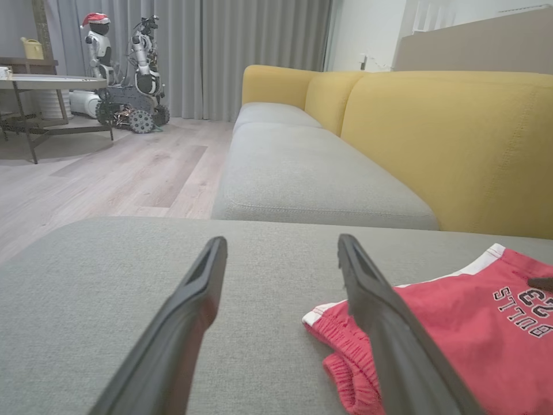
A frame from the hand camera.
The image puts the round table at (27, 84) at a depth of 152.0 cm.
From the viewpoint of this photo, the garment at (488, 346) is 23.6 cm away.
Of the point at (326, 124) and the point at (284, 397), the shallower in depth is the point at (284, 397).
